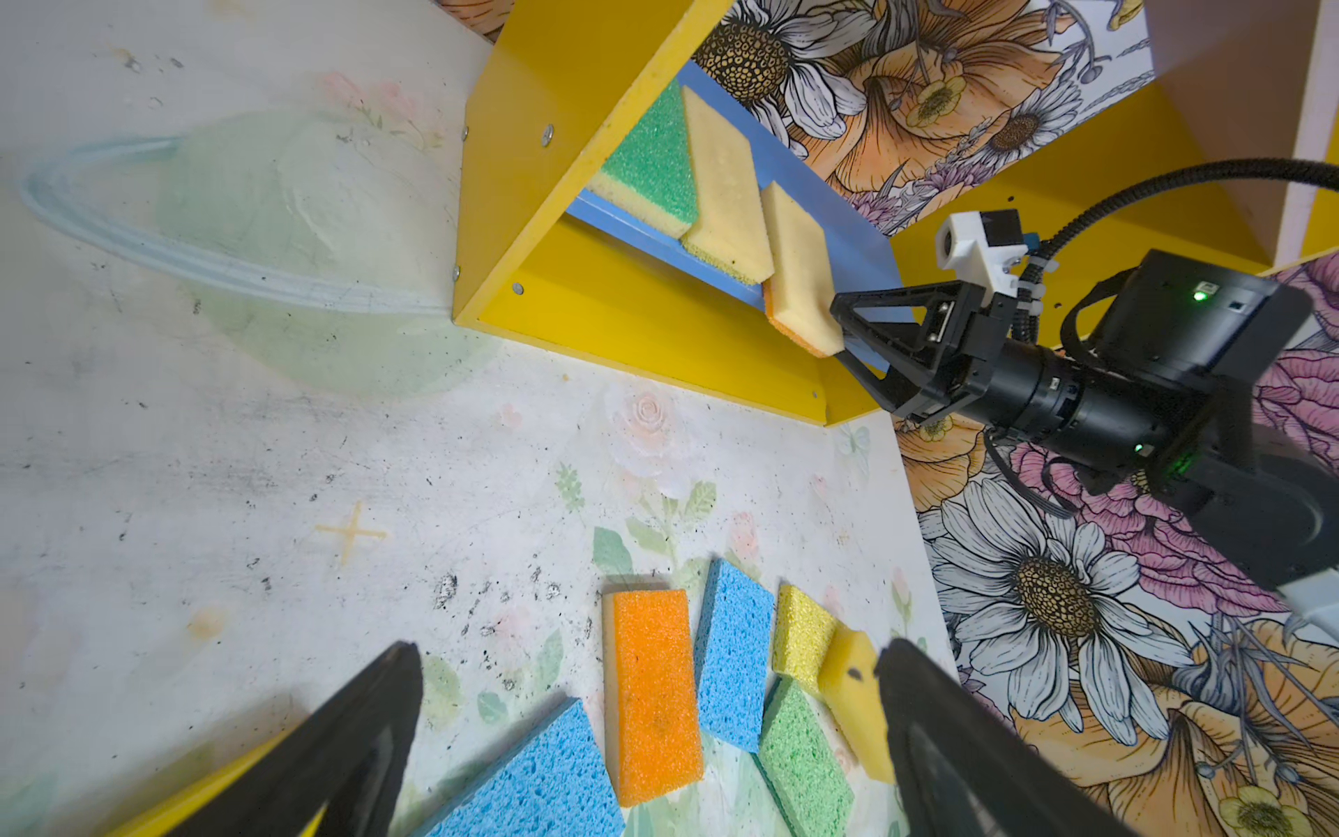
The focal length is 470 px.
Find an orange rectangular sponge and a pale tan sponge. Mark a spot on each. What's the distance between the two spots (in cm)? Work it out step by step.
Orange rectangular sponge: pixel (653, 736), depth ≈ 31.0 cm
Pale tan sponge: pixel (727, 236), depth ≈ 28.8 cm
Offset in the image plane ≈ 30.5 cm
Depth offset = 31.0 - 28.8 = 2.2 cm
Straight-line distance = sqrt(offset in the image plane^2 + depth offset^2) = sqrt(30.5^2 + 2.2^2) = 30.6 cm
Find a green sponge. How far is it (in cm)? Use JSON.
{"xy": [797, 762], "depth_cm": 39.4}
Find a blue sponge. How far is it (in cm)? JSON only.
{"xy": [732, 640], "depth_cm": 39.1}
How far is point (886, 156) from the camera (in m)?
0.637
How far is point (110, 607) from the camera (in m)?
0.190
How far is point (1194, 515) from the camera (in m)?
0.260
